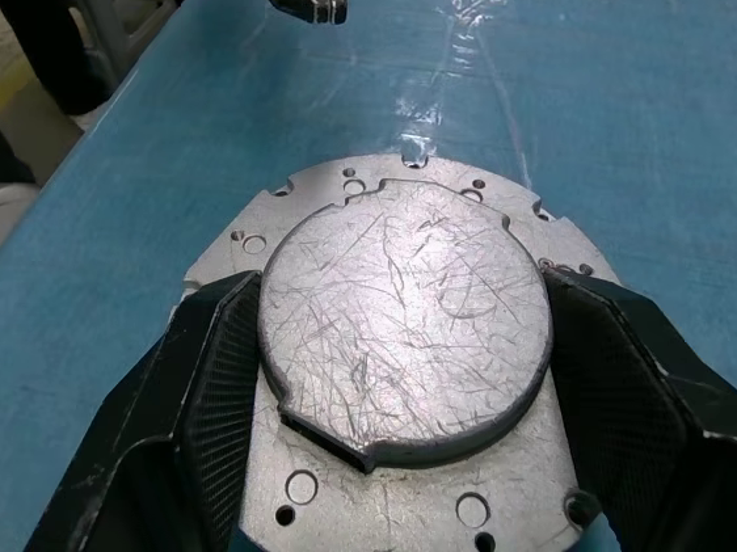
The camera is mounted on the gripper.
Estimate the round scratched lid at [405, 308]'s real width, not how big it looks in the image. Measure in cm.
Around 5.1 cm, I'd say.
